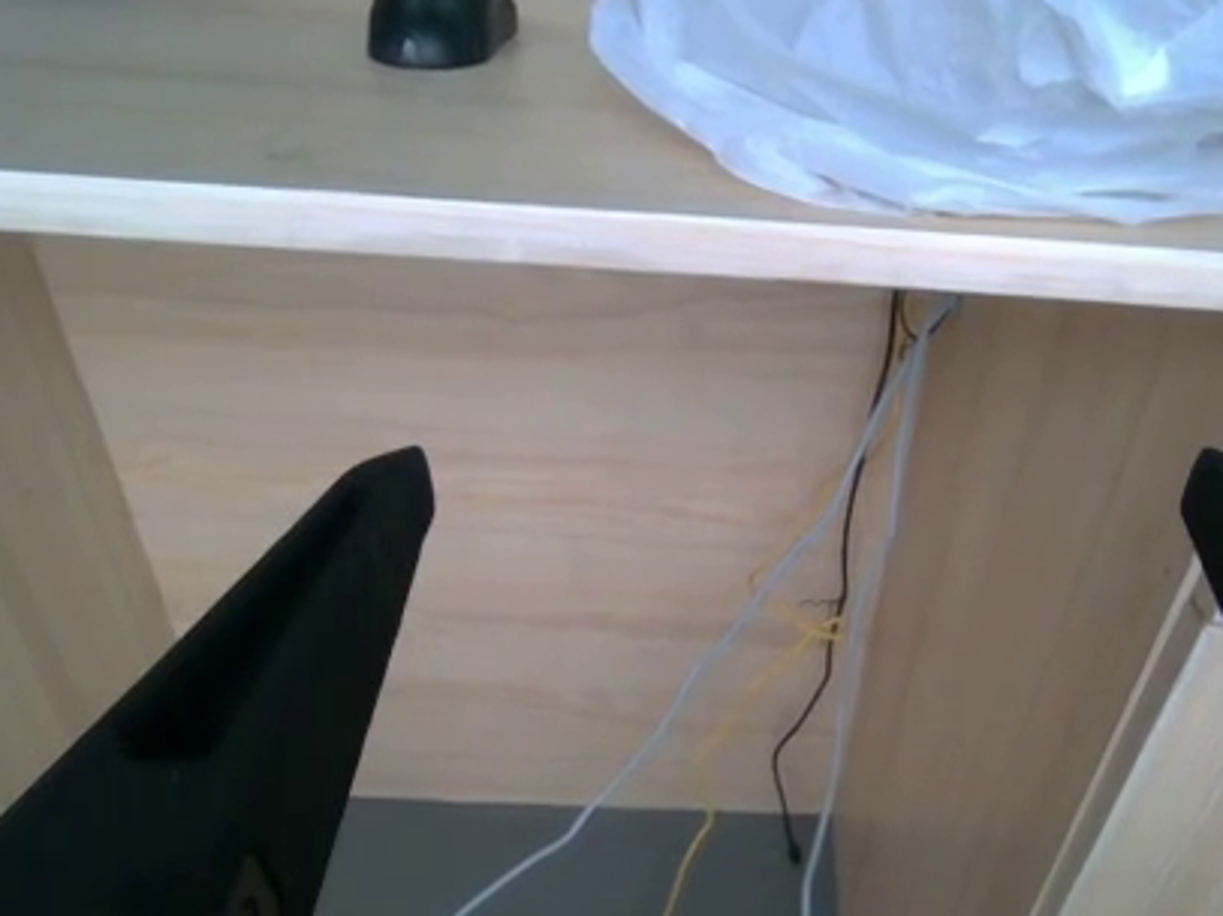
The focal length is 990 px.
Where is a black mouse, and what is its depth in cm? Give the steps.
Pixel: (438, 13)
Endpoints: (372, 16), (516, 16)
Apparent span = 516 − 372 = 144 px
Physical span ≈ 6.5 cm
Distance from the camera = focal length × physical span / apparent span = 990 × 6.5 / 144 = 44.7 cm
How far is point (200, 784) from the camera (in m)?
0.078
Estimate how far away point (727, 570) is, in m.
0.991
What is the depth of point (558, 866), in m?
1.145
